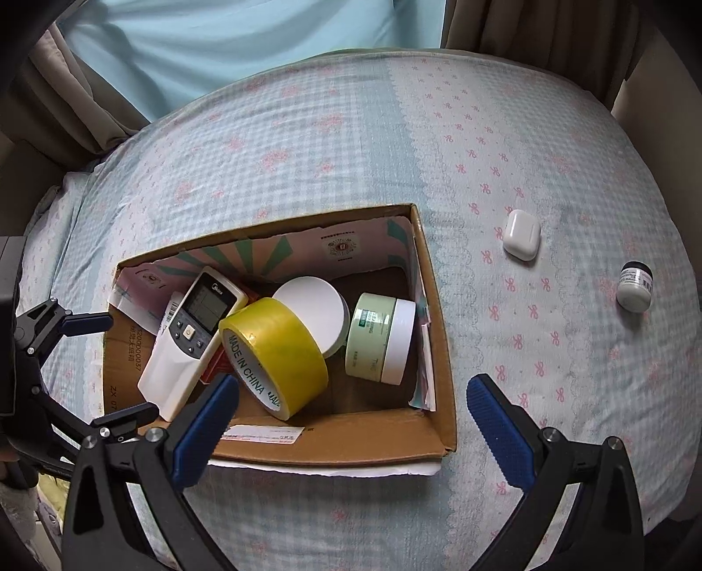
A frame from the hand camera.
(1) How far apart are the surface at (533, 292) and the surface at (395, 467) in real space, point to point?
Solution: about 9.0 inches
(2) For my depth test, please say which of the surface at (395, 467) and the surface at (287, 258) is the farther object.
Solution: the surface at (287, 258)
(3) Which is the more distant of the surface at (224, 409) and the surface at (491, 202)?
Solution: the surface at (491, 202)
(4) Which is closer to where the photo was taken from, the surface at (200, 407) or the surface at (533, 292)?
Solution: the surface at (200, 407)
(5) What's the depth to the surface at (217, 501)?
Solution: about 8.6 inches
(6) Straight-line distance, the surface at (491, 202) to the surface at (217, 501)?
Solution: about 18.9 inches
